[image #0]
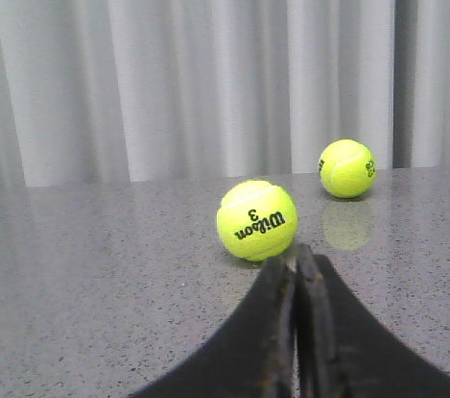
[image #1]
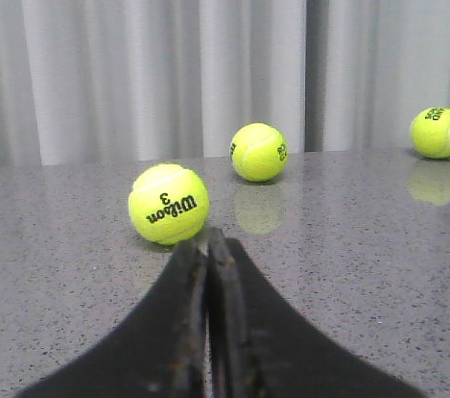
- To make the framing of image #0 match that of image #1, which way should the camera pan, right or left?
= right
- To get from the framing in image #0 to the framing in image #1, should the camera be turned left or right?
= right
